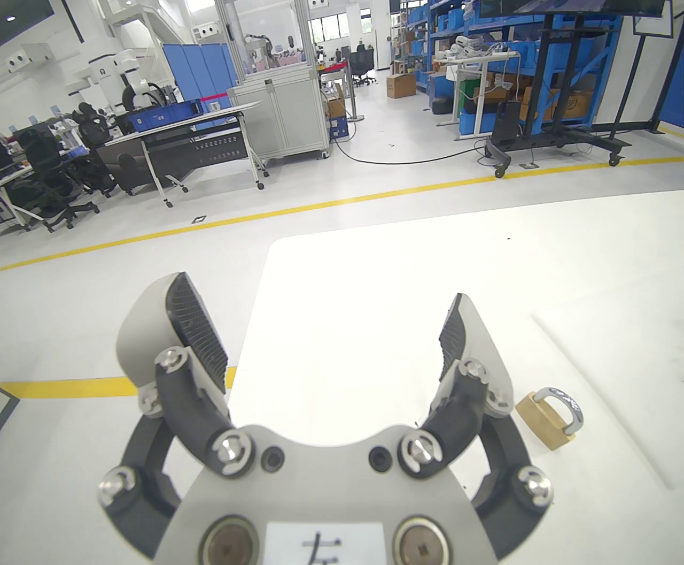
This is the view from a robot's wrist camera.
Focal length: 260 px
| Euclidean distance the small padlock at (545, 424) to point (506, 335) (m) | 0.11 |
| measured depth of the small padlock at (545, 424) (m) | 0.21 |
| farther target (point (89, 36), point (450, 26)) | point (89, 36) |
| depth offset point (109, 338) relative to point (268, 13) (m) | -1.00 |
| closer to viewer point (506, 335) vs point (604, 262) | point (506, 335) |
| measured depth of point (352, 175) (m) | 2.66 |
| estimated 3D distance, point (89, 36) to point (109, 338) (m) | 7.57 |
